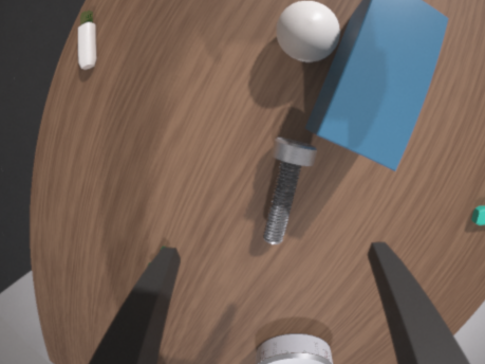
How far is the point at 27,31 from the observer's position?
0.939 feet

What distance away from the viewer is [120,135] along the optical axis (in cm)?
20.5

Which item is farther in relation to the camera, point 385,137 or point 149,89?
point 149,89

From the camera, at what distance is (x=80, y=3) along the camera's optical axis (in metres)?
0.357

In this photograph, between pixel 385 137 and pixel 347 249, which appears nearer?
pixel 385 137

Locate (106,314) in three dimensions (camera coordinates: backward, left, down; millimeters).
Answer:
(-277, 186, 179)

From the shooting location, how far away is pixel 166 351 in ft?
0.909

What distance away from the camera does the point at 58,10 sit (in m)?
0.320

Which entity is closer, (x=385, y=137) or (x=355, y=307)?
(x=385, y=137)

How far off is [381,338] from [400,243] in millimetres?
134

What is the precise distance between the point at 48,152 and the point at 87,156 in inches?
2.63

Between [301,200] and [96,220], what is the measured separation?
0.205 meters

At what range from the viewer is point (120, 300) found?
0.261 meters

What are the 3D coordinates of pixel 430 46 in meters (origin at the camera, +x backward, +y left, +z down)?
(-0.095, -0.100, -0.072)

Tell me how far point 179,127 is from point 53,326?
461mm

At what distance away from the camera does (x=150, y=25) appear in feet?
0.577

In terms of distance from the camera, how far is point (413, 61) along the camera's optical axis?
0.326 feet
